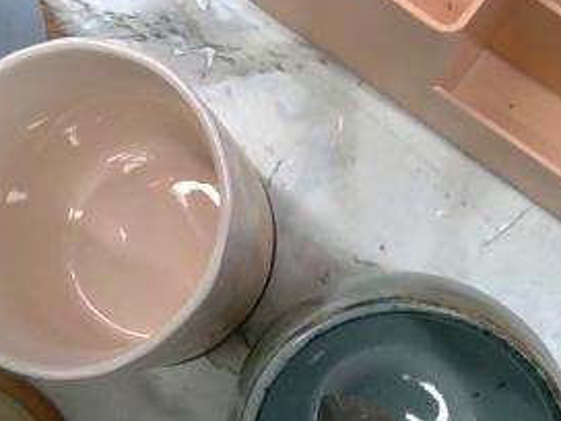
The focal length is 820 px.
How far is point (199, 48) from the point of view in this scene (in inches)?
12.08

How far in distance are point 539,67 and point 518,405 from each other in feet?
0.35

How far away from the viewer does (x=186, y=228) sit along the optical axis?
0.954 feet

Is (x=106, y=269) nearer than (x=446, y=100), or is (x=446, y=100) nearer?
(x=446, y=100)

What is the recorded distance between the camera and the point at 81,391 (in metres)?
0.29

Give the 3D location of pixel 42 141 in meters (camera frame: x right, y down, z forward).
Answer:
(-0.073, -0.021, 0.246)

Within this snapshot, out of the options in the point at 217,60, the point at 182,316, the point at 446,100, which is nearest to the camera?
the point at 182,316

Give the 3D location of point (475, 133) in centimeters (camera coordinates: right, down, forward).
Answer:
(6.0, -2.3, 26.5)

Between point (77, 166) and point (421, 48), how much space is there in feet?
0.38

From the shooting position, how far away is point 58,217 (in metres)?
0.28

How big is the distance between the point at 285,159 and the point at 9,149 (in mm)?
103

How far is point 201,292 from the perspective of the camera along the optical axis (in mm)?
196

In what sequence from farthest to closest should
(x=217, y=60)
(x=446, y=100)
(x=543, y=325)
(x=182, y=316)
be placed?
(x=217, y=60) > (x=543, y=325) > (x=446, y=100) > (x=182, y=316)

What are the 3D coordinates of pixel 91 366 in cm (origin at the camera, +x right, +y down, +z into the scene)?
(-4.7, 3.9, 19.6)

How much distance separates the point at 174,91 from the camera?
0.21 m

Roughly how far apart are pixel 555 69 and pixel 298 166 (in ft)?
0.29

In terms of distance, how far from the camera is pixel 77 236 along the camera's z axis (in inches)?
11.29

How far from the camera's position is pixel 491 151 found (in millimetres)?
270

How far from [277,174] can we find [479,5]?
4.24 inches

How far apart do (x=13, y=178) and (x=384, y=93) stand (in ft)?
0.43

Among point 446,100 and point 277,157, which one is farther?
point 277,157

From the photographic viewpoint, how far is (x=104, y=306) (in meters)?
0.29

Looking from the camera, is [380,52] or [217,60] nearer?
[380,52]
